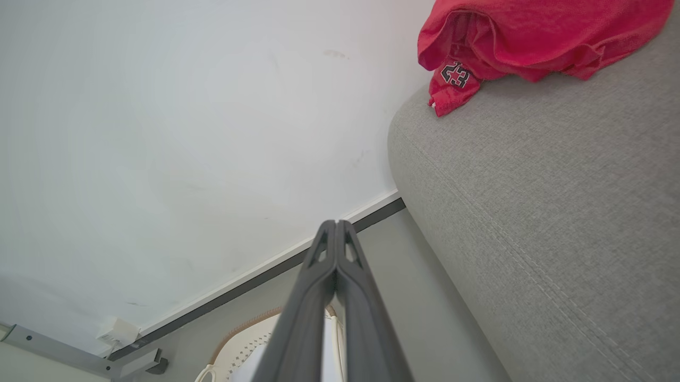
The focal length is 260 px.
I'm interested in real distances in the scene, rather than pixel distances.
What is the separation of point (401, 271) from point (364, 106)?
38.6cm

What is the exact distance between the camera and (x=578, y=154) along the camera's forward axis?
181 mm

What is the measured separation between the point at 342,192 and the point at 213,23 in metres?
0.433

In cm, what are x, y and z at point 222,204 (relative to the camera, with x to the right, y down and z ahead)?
(-29.0, -1.7, 64.8)

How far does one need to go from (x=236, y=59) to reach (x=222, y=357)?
58.8cm

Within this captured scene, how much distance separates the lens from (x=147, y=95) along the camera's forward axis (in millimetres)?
484

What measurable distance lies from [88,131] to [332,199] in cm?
53.9

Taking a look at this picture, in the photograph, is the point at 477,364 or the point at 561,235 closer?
the point at 561,235

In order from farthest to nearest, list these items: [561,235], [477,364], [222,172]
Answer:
1. [222,172]
2. [477,364]
3. [561,235]

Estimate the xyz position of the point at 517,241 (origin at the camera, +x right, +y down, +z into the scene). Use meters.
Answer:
(0.135, 0.023, 0.190)

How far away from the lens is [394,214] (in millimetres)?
743

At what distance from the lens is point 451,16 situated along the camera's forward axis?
0.247 meters

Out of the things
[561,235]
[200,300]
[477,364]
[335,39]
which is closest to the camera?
[561,235]

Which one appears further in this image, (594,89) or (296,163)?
(296,163)

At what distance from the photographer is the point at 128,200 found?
60.4 centimetres

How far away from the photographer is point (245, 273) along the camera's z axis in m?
0.798

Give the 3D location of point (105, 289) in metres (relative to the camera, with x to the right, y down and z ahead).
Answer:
(-0.703, 0.237, 0.757)

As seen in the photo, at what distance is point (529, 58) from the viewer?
0.738 feet

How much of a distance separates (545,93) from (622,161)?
0.107m

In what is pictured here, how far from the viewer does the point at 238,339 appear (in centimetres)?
54.3

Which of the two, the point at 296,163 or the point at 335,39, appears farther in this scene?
the point at 296,163

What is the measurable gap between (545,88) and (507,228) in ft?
0.478

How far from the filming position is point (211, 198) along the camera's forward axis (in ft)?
2.083
